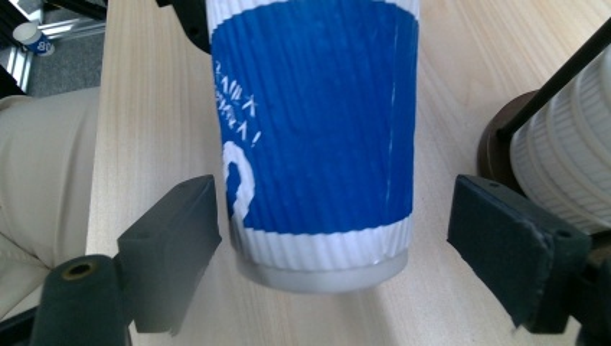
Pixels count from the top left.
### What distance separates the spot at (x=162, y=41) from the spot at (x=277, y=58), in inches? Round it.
8 in

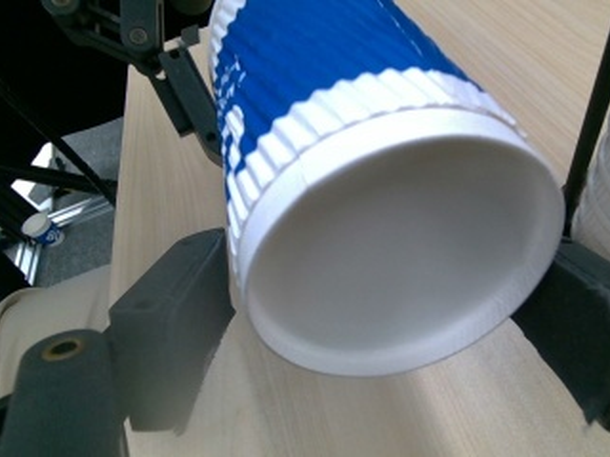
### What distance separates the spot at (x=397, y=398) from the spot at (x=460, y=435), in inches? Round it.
1 in

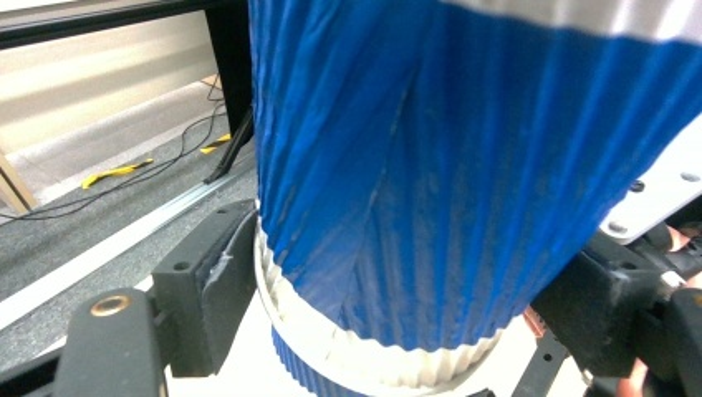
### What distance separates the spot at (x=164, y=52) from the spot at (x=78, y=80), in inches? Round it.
15 in

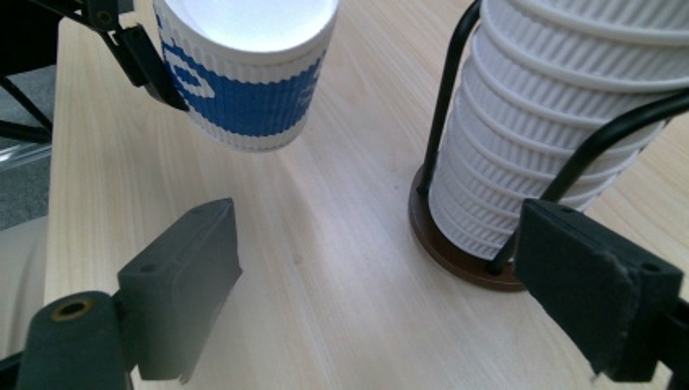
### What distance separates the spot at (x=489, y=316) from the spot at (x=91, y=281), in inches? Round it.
9 in

